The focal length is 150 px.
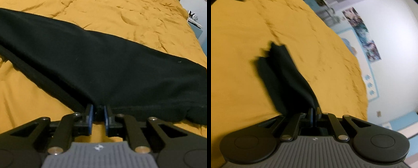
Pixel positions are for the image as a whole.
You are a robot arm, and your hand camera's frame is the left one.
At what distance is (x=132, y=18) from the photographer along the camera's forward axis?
51.0 centimetres

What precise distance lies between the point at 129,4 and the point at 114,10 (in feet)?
0.850

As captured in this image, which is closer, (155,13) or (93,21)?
(93,21)

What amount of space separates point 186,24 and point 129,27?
70.7 cm

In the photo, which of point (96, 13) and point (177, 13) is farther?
point (177, 13)

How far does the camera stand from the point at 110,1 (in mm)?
632

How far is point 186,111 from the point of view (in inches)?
7.44

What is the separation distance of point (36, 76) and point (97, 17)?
1.126 ft

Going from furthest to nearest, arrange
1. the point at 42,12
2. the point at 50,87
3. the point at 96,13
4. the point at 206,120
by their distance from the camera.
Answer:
the point at 96,13
the point at 42,12
the point at 206,120
the point at 50,87

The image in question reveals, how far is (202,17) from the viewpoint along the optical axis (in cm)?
161.3

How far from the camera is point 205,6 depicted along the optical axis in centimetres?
148.6

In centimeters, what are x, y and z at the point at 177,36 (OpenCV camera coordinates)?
(33.6, -20.9, 58.7)

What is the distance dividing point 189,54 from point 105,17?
12.68 inches

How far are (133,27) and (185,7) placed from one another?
1774mm

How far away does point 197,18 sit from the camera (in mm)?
1519

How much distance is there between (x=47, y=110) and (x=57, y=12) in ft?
1.176

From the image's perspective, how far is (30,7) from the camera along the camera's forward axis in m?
0.391

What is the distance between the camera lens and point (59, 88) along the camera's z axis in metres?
0.169

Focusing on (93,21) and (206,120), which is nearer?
(206,120)

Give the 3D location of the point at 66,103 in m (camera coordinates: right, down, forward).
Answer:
(-0.042, 0.022, 0.163)

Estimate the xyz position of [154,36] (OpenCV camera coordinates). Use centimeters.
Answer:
(17.5, -15.8, 46.3)

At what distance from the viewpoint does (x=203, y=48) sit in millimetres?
1827

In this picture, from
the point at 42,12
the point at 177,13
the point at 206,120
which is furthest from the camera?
the point at 177,13
